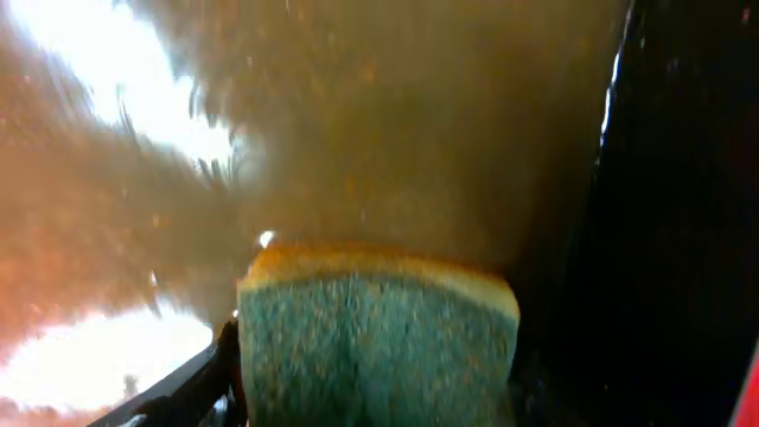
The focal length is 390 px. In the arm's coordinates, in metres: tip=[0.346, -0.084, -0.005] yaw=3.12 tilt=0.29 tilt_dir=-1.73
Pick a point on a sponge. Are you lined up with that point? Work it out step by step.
Sponge: at (380, 344)
Spot straight below the gripper: (377, 350)
Error right in the image ~ 0.000 m
Error up in the image ~ 0.008 m
Image right, in the arm's axes = (cos(yaw), sin(yaw)) = (cos(3.12), sin(3.12)) = (-1.000, 0.022)
Image up, in the arm's axes = (-sin(yaw), cos(yaw)) = (-0.022, -1.000)
Move = error right * image right + error up * image up = 0.000 * (-1.000, 0.022) + 0.008 * (-0.022, -1.000) = (0.000, -0.008) m
New position = tip + move = (0.346, -0.084) + (0.000, -0.008) = (0.346, -0.092) m
Distance to move = sqrt(0.000**2 + (-0.008)**2) = 0.008 m
Lined up (within 0.02 m)? 0.008 < 0.02, so yes
